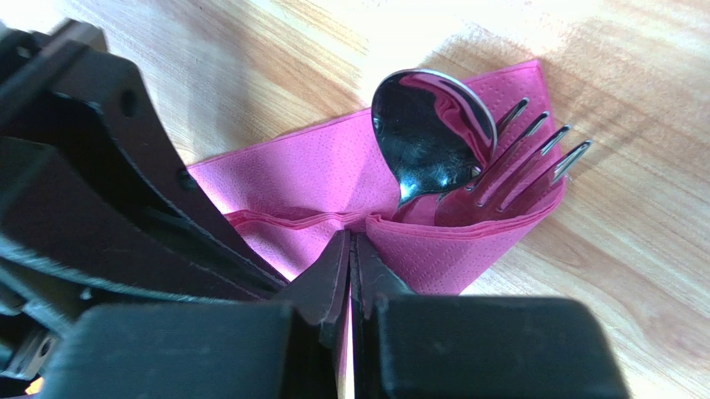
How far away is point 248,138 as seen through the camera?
0.514 ft

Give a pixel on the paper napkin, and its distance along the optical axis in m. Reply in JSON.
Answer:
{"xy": [308, 174], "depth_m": 0.146}

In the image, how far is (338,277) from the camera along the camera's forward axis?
94 mm

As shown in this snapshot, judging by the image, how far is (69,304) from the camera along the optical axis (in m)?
0.108

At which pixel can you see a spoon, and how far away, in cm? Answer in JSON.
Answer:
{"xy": [433, 124], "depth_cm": 9.9}

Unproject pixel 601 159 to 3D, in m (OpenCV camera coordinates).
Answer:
(0.063, -0.010, 0.089)

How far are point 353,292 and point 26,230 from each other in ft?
0.229

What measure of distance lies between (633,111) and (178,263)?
0.432ft

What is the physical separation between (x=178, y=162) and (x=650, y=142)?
0.439 feet

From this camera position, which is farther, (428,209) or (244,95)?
(244,95)

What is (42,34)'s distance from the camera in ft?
0.322

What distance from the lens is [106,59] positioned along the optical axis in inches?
3.79

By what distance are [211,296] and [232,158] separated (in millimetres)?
67

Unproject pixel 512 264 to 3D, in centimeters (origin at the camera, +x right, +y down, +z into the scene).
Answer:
(5.4, 2.2, 12.0)

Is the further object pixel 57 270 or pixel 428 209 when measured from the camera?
pixel 428 209

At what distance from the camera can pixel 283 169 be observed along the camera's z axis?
15.2cm

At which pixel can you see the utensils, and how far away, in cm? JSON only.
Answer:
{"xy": [416, 166], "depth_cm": 10.9}

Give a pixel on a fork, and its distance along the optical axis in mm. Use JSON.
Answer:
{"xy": [465, 208], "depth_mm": 114}

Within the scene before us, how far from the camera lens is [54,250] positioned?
78 mm

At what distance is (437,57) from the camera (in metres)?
0.098

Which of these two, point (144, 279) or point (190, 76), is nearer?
point (144, 279)
